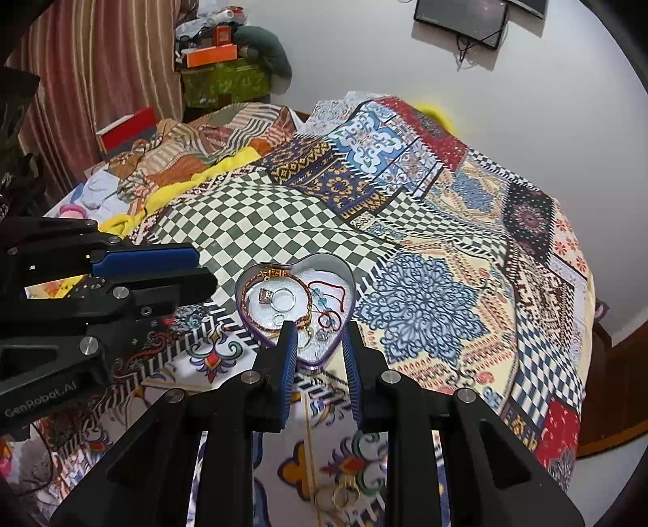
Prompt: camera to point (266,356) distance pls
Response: Point (266,356) sits about 94mm away.

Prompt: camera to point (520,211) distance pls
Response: Point (520,211) sits about 435mm away.

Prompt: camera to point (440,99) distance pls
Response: Point (440,99) sits about 907mm away.

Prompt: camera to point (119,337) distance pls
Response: Point (119,337) sits about 65mm away.

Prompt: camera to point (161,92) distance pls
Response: Point (161,92) sits about 1086mm away.

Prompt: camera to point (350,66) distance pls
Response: Point (350,66) sits about 1026mm away.

